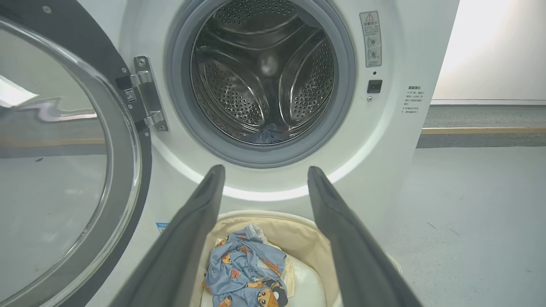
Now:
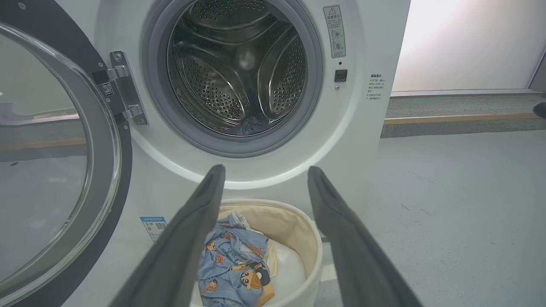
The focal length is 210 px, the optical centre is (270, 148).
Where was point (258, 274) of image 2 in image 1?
[275, 294]
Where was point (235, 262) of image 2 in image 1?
[251, 279]
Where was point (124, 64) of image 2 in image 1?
[148, 69]
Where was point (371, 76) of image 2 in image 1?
[409, 87]
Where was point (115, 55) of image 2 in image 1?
[139, 60]
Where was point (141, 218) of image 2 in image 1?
[157, 224]
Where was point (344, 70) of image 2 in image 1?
[379, 81]
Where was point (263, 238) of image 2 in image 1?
[281, 254]
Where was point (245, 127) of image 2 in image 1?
[265, 135]
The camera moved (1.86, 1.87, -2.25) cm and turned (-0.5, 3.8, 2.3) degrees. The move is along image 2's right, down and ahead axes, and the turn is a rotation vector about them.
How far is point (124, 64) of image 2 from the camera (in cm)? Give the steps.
In image 1: (148, 69)
Lens distortion: small
With the camera's turn undone = (148, 69) rotated by (0.5, -3.8, -2.3) degrees = (125, 69)
Shift in y = 69 - 64 = 5 px, too small to triangulate
Estimated depth ~ 35.9 cm
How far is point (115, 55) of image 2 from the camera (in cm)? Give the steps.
In image 1: (139, 60)
Lens distortion: small
With the camera's turn undone = (139, 60) rotated by (0.5, -3.8, -2.3) degrees = (115, 60)
Shift in y = 60 - 55 = 5 px, too small to triangulate
Estimated depth ~ 35.1 cm
